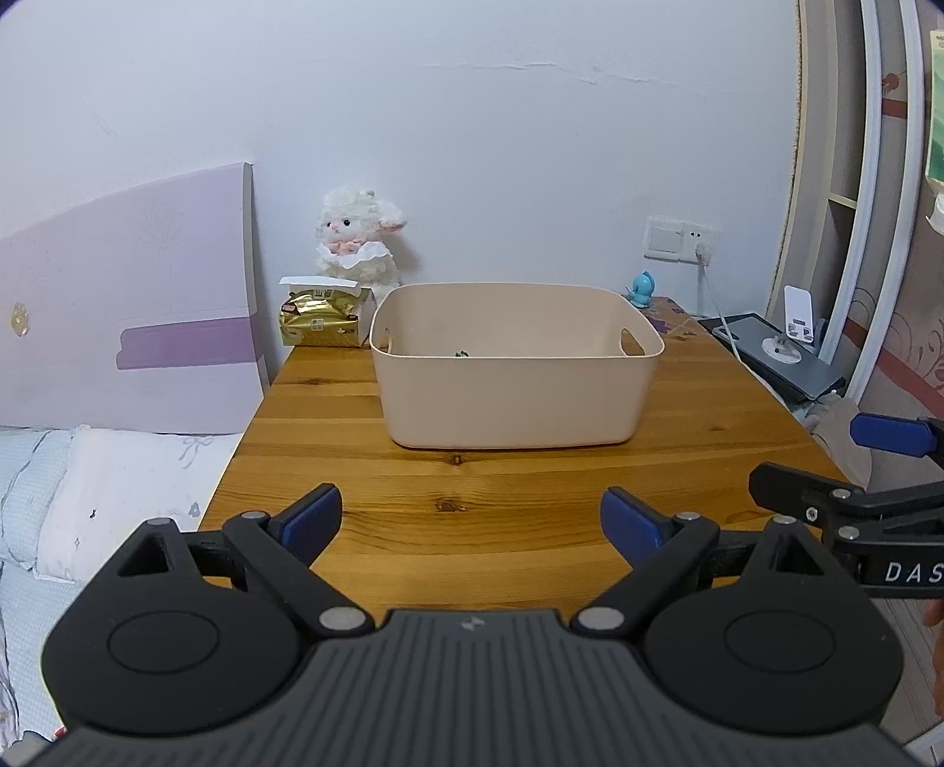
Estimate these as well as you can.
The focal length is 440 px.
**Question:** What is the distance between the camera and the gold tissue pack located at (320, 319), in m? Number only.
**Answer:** 0.653

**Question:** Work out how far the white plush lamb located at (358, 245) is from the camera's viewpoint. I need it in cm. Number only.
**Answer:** 70.9

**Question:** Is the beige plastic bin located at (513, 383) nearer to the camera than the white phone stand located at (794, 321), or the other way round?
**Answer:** beige plastic bin

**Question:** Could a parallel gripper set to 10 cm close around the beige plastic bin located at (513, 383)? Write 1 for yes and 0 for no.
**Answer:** 0

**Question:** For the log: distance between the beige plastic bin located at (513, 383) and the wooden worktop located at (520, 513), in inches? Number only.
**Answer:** 4.7

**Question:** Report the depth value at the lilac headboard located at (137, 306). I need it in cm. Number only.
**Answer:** 72.7

